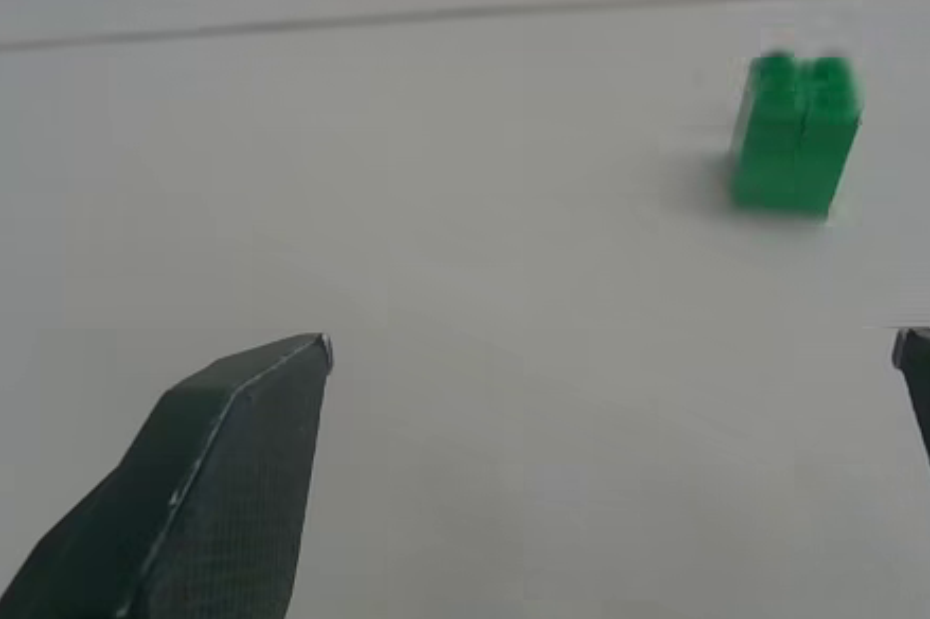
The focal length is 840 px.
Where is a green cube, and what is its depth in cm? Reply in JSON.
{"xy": [793, 132], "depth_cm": 21.8}
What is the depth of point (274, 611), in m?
0.077
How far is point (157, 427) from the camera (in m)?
0.069
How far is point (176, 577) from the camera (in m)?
0.060
